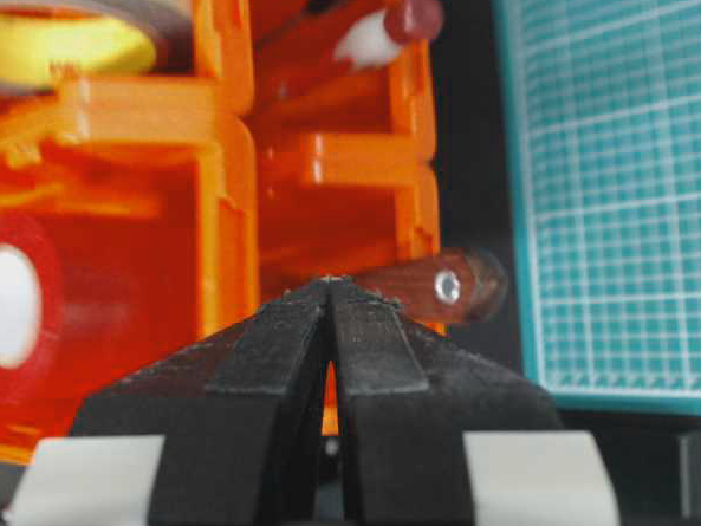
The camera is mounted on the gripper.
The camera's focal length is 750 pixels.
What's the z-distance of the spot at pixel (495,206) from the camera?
Its depth is about 18.2 inches.
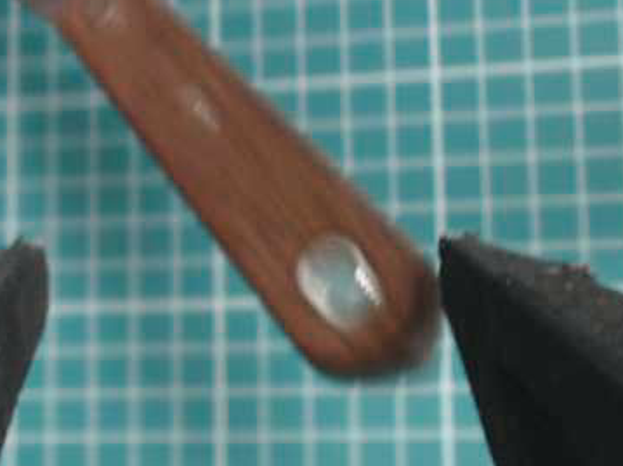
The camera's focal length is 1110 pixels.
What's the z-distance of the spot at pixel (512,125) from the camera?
Its depth is about 9.8 inches.
